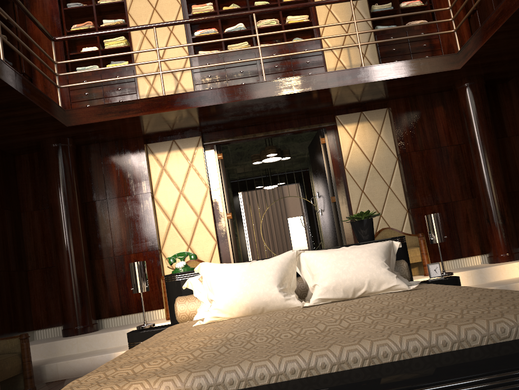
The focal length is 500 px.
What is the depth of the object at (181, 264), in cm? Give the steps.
Edges: (167, 263), (197, 257)
Real size: about 19.4 cm
Size in the image = sqrt((197 - 167)^2 + (263 - 257)^2) = 31 px
Distance from the camera = focal length * real size / size in the image = 500 * 19.4 / 31 = 312.9 cm
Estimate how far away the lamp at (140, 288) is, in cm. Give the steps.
Edges: (137, 261), (144, 326)
Real size: about 38.6 cm
Size in the image = sqrt((144 - 137)^2 + (326 - 261)^2) = 65 px
Distance from the camera = focal length * real size / size in the image = 500 * 38.6 / 65 = 296.9 cm
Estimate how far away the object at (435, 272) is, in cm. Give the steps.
Edges: (435, 262), (438, 280)
Real size: about 10.4 cm
Size in the image = sqrt((438 - 435)^2 + (280 - 262)^2) = 18 px
Distance from the camera = focal length * real size / size in the image = 500 * 10.4 / 18 = 288.9 cm
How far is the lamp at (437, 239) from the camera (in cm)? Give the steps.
Edges: (431, 213), (447, 276)
Real size: about 39.9 cm
Size in the image = sqrt((447 - 431)^2 + (276 - 213)^2) = 65 px
Distance from the camera = focal length * real size / size in the image = 500 * 39.9 / 65 = 306.9 cm
